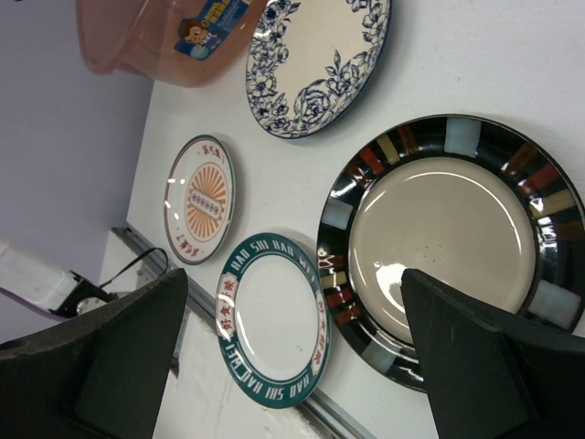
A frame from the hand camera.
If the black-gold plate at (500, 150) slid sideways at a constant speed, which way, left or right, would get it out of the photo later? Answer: left
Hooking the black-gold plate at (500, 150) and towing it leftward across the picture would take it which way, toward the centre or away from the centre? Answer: toward the centre
